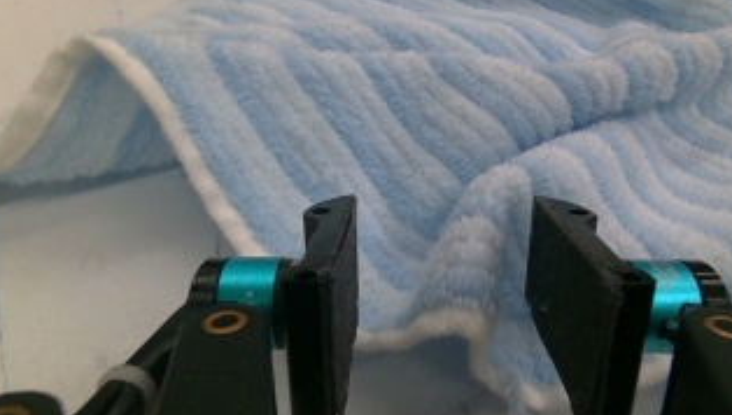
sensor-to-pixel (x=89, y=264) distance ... 14 centimeters.
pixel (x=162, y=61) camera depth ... 12 centimeters.
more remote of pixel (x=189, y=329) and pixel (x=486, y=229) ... Pixel (x=486, y=229).
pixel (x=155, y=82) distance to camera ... 12 centimeters.
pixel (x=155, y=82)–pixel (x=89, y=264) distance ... 5 centimeters.
